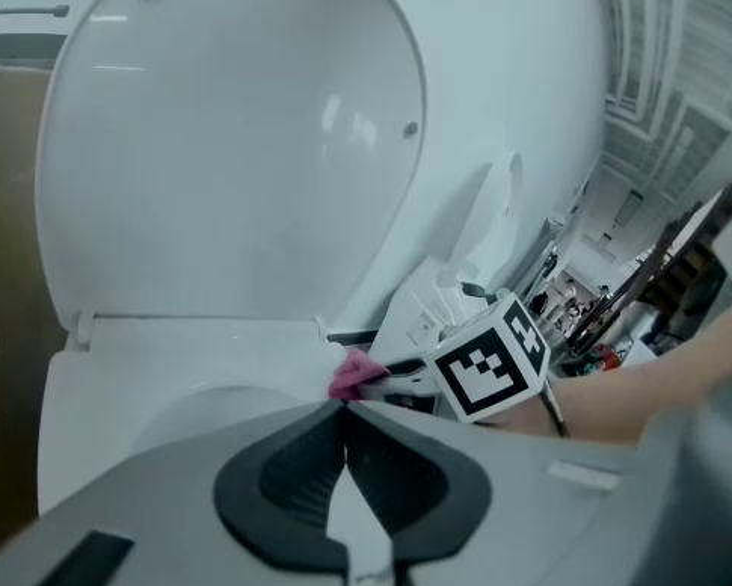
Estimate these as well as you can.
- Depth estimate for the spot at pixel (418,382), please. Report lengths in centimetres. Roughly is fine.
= 21
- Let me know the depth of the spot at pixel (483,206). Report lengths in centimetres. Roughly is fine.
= 66
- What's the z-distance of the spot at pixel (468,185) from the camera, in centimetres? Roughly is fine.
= 77
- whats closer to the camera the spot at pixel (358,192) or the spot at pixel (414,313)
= spot at pixel (358,192)
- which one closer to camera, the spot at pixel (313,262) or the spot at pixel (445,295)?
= spot at pixel (313,262)
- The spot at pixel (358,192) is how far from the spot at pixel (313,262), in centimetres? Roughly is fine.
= 10
